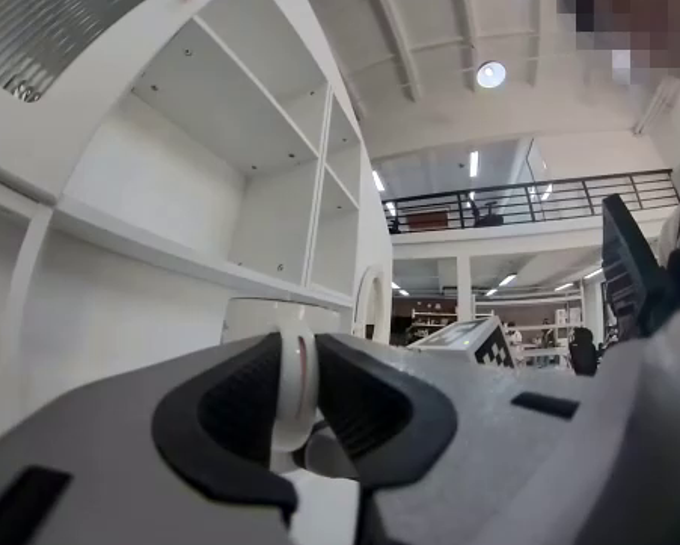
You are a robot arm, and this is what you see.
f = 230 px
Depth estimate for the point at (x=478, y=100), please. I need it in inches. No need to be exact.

174 inches or so.

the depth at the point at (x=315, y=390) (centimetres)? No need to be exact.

It's 11 centimetres away.

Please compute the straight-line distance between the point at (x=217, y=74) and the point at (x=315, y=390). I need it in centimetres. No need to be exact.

46 centimetres or so.

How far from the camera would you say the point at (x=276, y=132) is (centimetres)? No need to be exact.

I'd estimate 41 centimetres.

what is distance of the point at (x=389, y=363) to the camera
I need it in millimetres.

Around 86 millimetres.

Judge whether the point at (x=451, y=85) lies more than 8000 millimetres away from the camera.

nope

